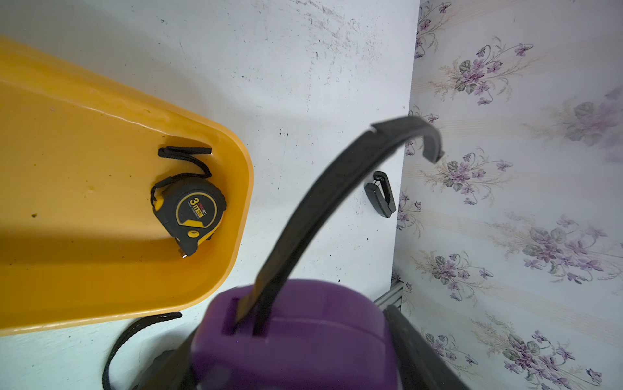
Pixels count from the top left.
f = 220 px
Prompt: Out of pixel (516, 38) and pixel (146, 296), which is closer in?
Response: Pixel (146, 296).

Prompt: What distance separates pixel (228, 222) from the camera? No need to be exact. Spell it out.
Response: Twenty-four centimetres.

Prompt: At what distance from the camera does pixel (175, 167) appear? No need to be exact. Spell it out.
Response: Twenty-four centimetres.

